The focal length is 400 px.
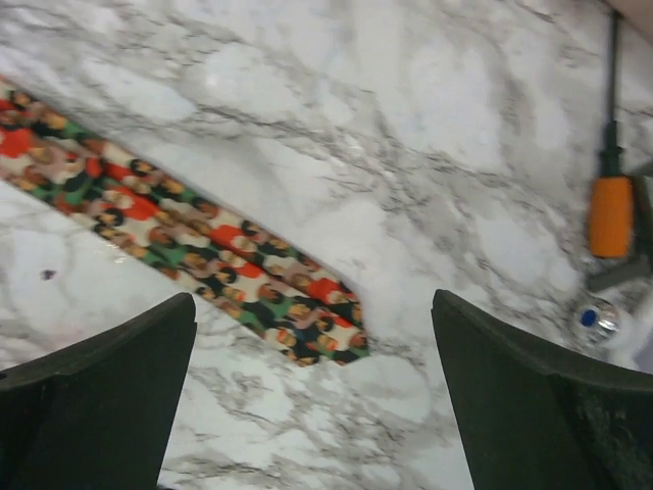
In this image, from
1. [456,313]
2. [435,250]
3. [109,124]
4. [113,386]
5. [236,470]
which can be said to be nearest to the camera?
[113,386]

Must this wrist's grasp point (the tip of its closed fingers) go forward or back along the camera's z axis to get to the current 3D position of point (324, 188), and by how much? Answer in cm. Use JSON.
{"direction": "forward", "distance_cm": 15.2}

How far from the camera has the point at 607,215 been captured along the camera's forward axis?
312mm

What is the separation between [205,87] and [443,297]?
0.226 metres

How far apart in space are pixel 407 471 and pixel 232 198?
29.6 cm

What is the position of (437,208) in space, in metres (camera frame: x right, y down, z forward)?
(0.085, -0.030, 0.314)

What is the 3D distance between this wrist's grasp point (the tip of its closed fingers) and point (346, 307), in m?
0.176

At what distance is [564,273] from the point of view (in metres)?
0.340

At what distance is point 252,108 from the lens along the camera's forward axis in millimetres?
282

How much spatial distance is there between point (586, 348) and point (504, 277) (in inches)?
4.47

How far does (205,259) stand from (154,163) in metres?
0.077

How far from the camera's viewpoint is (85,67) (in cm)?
26.5

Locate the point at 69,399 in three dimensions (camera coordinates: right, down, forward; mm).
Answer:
(-50, 29, 76)

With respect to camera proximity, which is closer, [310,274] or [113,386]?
[113,386]

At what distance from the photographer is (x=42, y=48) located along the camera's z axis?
0.851 ft

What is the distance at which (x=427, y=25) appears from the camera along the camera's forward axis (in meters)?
0.280

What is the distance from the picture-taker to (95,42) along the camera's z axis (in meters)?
0.262

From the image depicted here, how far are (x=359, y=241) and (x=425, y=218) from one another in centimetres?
5.5

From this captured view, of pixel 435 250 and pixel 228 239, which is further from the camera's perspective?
pixel 435 250

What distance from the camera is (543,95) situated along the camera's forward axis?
301 millimetres

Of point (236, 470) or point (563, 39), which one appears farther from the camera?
point (236, 470)

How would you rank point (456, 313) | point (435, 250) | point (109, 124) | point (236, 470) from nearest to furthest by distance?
point (456, 313), point (109, 124), point (435, 250), point (236, 470)

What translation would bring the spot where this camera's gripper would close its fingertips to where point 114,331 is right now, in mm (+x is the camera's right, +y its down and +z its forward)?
(-51, 3, -44)

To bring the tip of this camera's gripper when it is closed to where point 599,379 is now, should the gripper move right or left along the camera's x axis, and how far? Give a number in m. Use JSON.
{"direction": "right", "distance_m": 0.051}

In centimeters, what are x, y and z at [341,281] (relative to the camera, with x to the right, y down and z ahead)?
(1.0, 2.7, 32.1)

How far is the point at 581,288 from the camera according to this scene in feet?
1.134

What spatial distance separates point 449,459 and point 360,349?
151 mm
